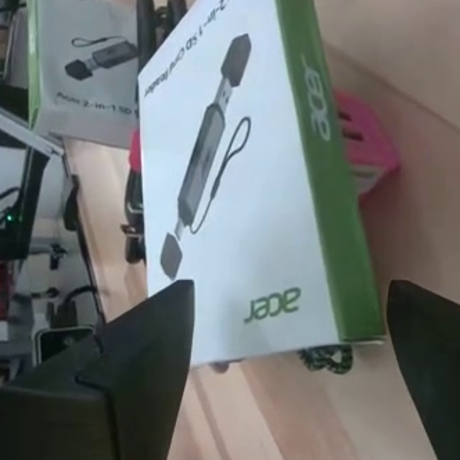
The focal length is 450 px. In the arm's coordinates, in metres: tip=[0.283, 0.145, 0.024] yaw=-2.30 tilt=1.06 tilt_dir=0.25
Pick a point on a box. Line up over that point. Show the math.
Box: pixel (255, 234)
Where the gripper would land: (292, 296)
Gap right in the image: about -0.006 m
Gap up in the image: about 0.015 m
Image right, in the arm's axes = (cos(yaw), sin(yaw)) = (cos(-2.30), sin(-2.30)) = (-0.666, -0.746)
Image up, in the arm's axes = (-sin(yaw), cos(yaw)) = (0.746, -0.666)
Move = gap right * image right + gap up * image up = -0.006 * (-0.666, -0.746) + 0.015 * (0.746, -0.666) = (0.015, -0.006) m
New position = tip + move = (0.283, 0.145) + (0.015, -0.006) = (0.298, 0.139) m
Distance to move = sqrt(0.015^2 + (-0.006)^2) = 0.016 m
Lined up to begin with (within 0.02 m)? 0.016 < 0.02, so yes
